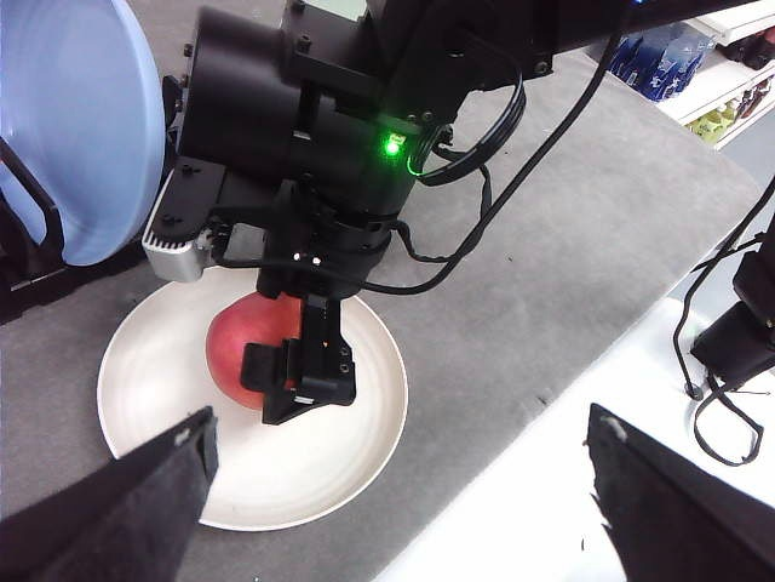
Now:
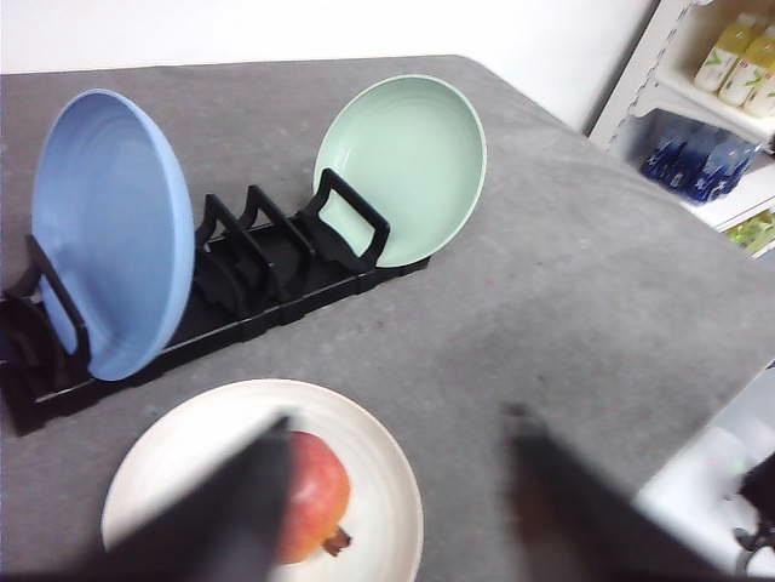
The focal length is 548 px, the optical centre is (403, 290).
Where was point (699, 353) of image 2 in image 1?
[655, 233]
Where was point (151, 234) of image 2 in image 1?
[113, 110]
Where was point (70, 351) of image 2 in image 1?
[39, 240]
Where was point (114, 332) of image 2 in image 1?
[83, 221]
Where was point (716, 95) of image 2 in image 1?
out of view
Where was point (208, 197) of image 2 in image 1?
[166, 77]
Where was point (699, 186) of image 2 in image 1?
[653, 83]
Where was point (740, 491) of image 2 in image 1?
[691, 351]
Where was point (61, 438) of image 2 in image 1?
[41, 326]
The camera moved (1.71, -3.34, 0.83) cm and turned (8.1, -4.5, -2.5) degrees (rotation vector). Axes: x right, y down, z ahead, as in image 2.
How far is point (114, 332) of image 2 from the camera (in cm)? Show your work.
Match in image 1: (83, 221)
Lens distortion: small
Without the rotation = (83, 221) rotated by (-8.1, 4.5, 2.5) degrees = (142, 288)
Disparity in y = 288 - 332 = -44 px
Pixels from centre = 288 - 290 = -2 px
Depth = (focal length * move down - pixels from centre * move ahead) / disparity = (548 * (-3.34) - (-2) * 0.83) / (-44) = (-1830.32 - (-1.66)) / (-44) = -1828.66 / (-44) = 41.6 cm
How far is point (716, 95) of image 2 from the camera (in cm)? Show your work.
Match in image 1: out of view, so can't triangulate
Estimated depth ~ 145.2 cm
